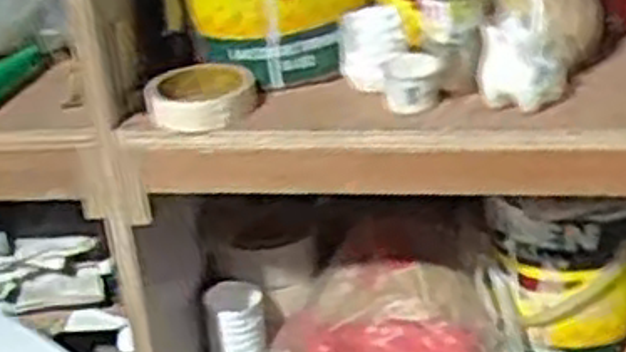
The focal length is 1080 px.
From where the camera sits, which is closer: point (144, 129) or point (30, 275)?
point (144, 129)

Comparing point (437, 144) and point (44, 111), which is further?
point (44, 111)

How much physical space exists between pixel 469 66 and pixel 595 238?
244 millimetres

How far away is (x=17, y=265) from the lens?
3.489 ft

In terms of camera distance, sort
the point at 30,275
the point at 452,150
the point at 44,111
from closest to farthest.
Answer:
the point at 452,150, the point at 44,111, the point at 30,275

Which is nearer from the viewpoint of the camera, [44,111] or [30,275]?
[44,111]

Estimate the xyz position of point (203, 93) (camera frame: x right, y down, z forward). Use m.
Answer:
(-0.094, -0.071, 0.923)

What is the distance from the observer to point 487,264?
1.07 meters

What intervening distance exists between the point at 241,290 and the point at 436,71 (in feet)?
1.17

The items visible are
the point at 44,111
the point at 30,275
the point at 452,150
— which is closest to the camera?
the point at 452,150

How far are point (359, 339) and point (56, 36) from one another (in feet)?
1.32

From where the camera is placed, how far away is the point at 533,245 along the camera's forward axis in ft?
3.42

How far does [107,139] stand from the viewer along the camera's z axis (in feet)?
2.98

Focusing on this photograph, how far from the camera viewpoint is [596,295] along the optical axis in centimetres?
104.5

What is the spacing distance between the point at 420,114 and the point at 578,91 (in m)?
0.13

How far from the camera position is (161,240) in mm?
1054

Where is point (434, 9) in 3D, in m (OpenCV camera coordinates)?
(0.097, -0.133, 0.871)

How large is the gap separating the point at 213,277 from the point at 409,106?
0.35m

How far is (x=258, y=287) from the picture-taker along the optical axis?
113.8 centimetres

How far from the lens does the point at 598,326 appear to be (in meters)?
1.07

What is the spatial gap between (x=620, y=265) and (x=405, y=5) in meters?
0.33

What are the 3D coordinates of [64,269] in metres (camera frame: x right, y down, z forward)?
(-0.249, 0.093, 1.071)

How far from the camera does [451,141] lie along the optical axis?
2.758 ft
